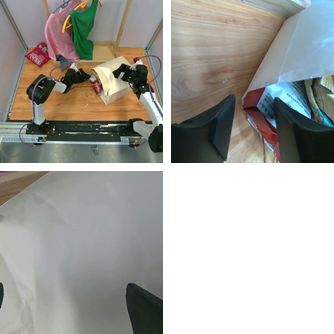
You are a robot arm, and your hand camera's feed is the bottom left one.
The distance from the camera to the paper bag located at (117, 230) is 19 cm.
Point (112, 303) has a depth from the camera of 18 cm.
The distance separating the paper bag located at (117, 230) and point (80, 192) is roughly 5 cm.
